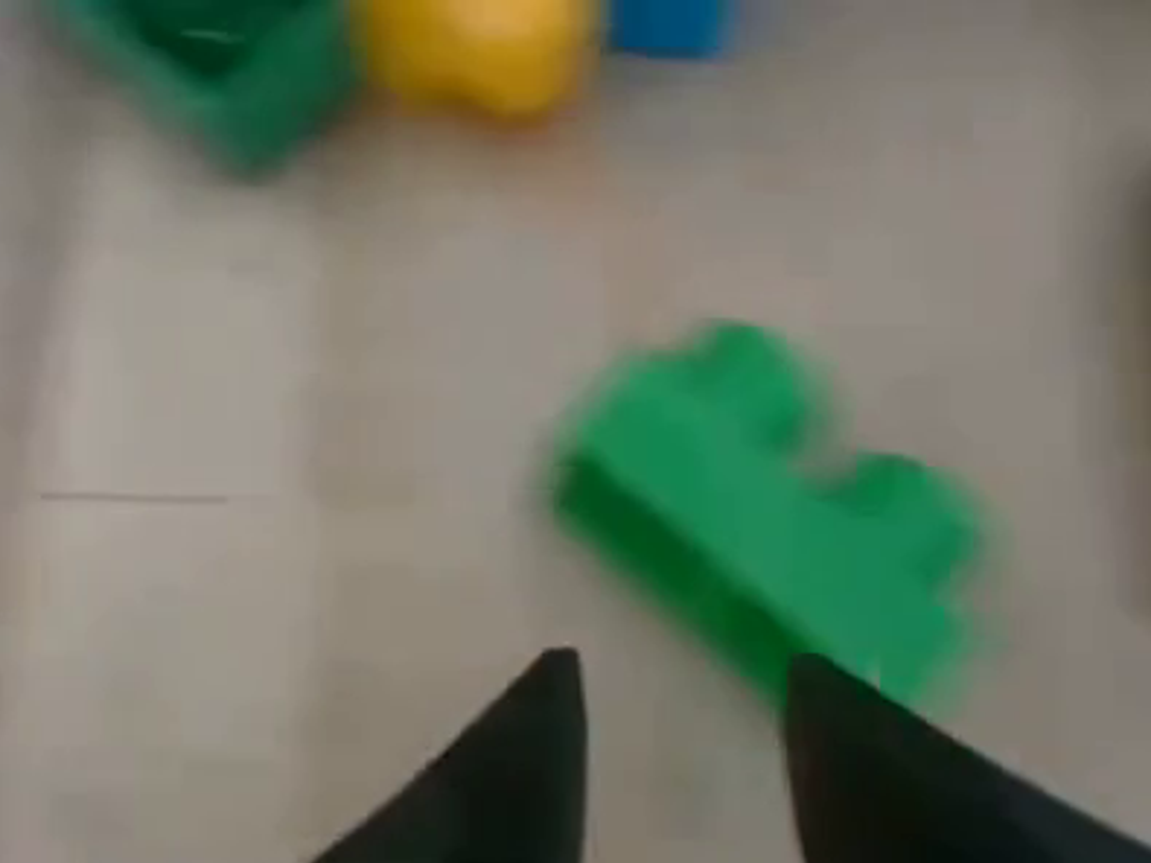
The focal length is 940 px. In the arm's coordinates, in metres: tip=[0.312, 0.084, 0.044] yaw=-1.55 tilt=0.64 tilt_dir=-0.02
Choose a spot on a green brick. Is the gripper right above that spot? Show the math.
Green brick: pixel (773, 546)
Going straight down, the gripper lands at: (664, 721)
Gap right in the picture: about 0.013 m
Gap up in the picture: about 0.021 m
Picture right, in the arm's axes = (cos(yaw), sin(yaw)) = (cos(-1.55), sin(-1.55)) = (0.021, -1.000)
Picture up, in the arm's axes = (-sin(yaw), cos(yaw)) = (1.000, 0.021)
Move = gap right * picture right + gap up * picture up = 0.013 * (0.021, -1.000) + 0.021 * (1.000, 0.021) = (0.021, -0.013) m
New position = tip + move = (0.312, 0.084) + (0.021, -0.013) = (0.333, 0.071) m
Distance to move = sqrt(0.021^2 + (-0.013)^2) = 0.025 m
Lined up (within 0.02 m)? 0.025 >= 0.02, so no
